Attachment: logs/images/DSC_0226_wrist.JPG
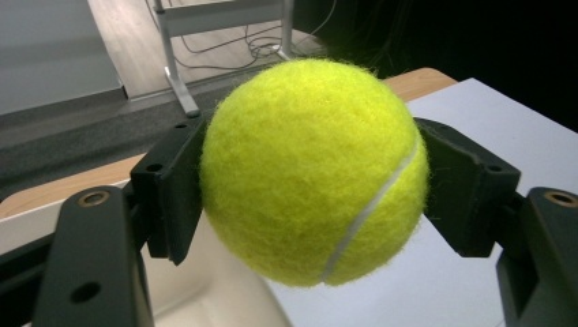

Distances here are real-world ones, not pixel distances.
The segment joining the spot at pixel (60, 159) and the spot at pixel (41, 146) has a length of 0.14 metres.
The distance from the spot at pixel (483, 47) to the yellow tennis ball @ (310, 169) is 1.51 metres.
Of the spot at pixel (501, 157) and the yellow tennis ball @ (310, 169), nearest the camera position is the yellow tennis ball @ (310, 169).
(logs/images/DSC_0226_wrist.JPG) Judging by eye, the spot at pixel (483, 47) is 1.23 metres from the camera.
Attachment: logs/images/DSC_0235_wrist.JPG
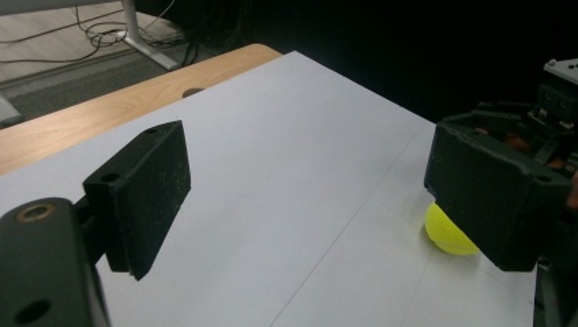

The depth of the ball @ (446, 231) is 0.30 metres.
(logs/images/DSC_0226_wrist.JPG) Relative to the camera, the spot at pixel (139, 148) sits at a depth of 1.35 metres.
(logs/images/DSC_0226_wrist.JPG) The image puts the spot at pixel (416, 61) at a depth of 1.52 metres.
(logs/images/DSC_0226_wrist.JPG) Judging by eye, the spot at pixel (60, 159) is 1.26 metres from the camera.
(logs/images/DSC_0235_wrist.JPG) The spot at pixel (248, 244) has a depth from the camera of 0.30 metres.
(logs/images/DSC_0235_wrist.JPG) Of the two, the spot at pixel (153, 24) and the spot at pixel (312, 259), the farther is the spot at pixel (153, 24).
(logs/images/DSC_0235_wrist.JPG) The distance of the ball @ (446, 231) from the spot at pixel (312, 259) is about 0.14 metres.
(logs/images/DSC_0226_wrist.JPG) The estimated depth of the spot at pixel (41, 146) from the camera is 1.31 metres.
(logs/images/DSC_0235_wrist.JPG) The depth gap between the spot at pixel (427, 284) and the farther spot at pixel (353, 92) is 0.26 metres.
